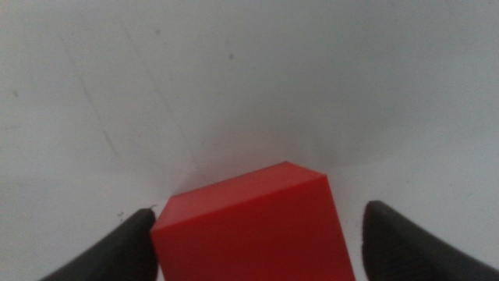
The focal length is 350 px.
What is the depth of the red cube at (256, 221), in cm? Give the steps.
Real span ≈ 5.4 cm
Opposite edges: (157, 221), (338, 221)
Apparent span = 338 − 157 = 181 px
Depth = focal length × real span / apparent span = 350 × 5.4 / 181 = 10.4 cm
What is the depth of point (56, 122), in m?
0.136
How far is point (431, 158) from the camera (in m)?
0.161
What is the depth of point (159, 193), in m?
0.142
